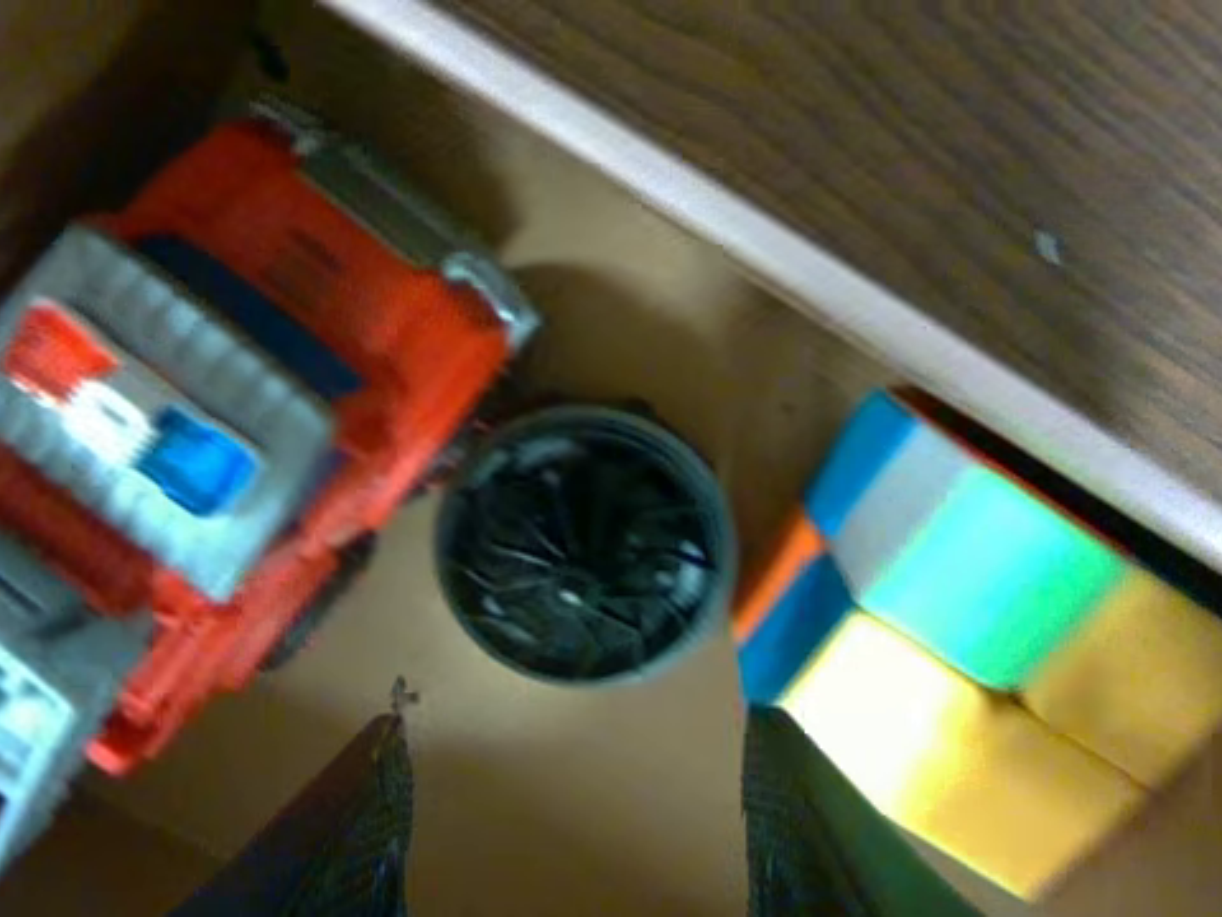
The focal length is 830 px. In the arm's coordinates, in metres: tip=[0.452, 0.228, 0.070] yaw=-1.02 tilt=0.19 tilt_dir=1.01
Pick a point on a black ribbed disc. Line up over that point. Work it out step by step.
Black ribbed disc: pixel (584, 541)
Where the gripper would land: (578, 587)
Error right in the image ≈ 0.000 m
Error up in the image ≈ 0.008 m
Image right, in the arm's axes = (cos(yaw), sin(yaw)) = (cos(-1.02), sin(-1.02)) = (0.523, -0.852)
Image up, in the arm's axes = (-sin(yaw), cos(yaw)) = (0.852, 0.523)
Move = error right × image right + error up × image up = 0.000 × (0.523, -0.852) + 0.008 × (0.852, 0.523) = (0.007, 0.004) m
Goal = tip + move = (0.452, 0.228) + (0.007, 0.004) = (0.459, 0.232) m
Distance to move = √(0.007² + 0.004²) = 0.008 m
Lined up before moving (within 0.02 m)? 0.008 < 0.02, so yes
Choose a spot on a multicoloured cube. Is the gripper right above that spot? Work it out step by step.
Multicoloured cube: pixel (994, 625)
Where the gripper would land: (578, 587)
Error right in the image ≈ 0.057 m
Error up in the image ≈ 0.008 m (as if seen from straight overhead; perspective puts the point's pixel below the landing spot)
Image right, in the arm's axes = (cos(yaw), sin(yaw)) = (cos(-1.02), sin(-1.02)) = (0.523, -0.852)
Image up, in the arm's axes = (-sin(yaw), cos(yaw)) = (0.852, 0.523)
Move = error right × image right + error up × image up = 0.057 × (0.523, -0.852) + 0.008 × (0.852, 0.523) = (0.037, -0.044) m
Goal = tip + move = (0.452, 0.228) + (0.037, -0.044) = (0.489, 0.184) m
Distance to move = √(0.037² + (-0.044)²) = 0.057 m
Lined up (within 0.02 m)? 0.057 ≥ 0.02, so no
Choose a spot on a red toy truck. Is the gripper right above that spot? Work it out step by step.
Red toy truck: pixel (182, 485)
Where the gripper would land: (578, 587)
Error right in the image ≈ -0.044 m
Error up in the image ≈ 0.030 m
Image right, in the arm's axes = (cos(yaw), sin(yaw)) = (cos(-1.02), sin(-1.02)) = (0.523, -0.852)
Image up, in the arm's axes = (-sin(yaw), cos(yaw)) = (0.852, 0.523)
Move = error right × image right + error up × image up = -0.044 × (0.523, -0.852) + 0.030 × (0.852, 0.523) = (0.003, 0.053) m
Goal = tip + move = (0.452, 0.228) + (0.003, 0.053) = (0.455, 0.281) m
Distance to move = √(0.003² + 0.053²) = 0.053 m
Lined up (within 0.02 m)? 0.053 ≥ 0.02, so no
